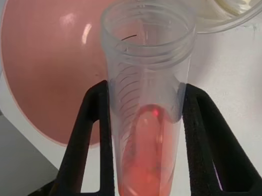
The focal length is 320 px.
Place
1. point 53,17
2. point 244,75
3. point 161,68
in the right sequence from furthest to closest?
point 53,17 → point 244,75 → point 161,68

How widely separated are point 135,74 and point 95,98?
23 mm

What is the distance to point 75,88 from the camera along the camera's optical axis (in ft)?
1.039

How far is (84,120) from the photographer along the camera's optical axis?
110 mm

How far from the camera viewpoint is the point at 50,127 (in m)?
0.283

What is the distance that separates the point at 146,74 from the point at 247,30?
6.72 inches

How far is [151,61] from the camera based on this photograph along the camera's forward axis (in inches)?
4.06

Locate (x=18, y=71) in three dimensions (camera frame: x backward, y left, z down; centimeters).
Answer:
(-29.6, 10.4, -2.4)

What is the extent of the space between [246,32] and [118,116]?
0.167m

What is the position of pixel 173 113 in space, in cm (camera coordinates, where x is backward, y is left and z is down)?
(-12.0, -1.6, 0.6)

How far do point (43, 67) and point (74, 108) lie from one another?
1.99 inches

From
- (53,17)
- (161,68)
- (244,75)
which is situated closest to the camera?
(161,68)

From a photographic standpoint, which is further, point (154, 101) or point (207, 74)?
point (207, 74)

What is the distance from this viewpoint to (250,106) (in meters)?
0.259

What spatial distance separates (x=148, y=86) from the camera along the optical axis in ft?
0.358

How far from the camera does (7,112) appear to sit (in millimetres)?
422

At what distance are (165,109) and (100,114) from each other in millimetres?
23

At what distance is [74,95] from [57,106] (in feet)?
0.068

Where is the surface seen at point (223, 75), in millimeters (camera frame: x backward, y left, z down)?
(-266, -75, -18)

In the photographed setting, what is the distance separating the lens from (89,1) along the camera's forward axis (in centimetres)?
28.5

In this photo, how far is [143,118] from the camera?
0.118 m

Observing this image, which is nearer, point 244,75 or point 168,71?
point 168,71
